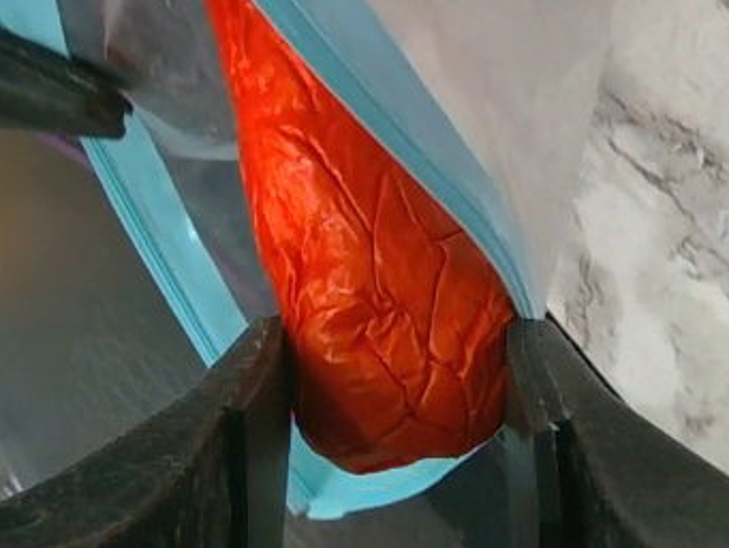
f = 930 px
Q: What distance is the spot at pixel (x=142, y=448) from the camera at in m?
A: The camera is 0.095 m from the spot at pixel (x=142, y=448).
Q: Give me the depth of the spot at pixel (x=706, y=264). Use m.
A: Maybe 0.350 m.
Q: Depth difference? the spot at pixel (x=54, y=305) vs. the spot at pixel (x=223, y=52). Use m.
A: 0.537 m farther.
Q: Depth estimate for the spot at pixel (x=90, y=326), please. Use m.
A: 0.657 m from the camera.
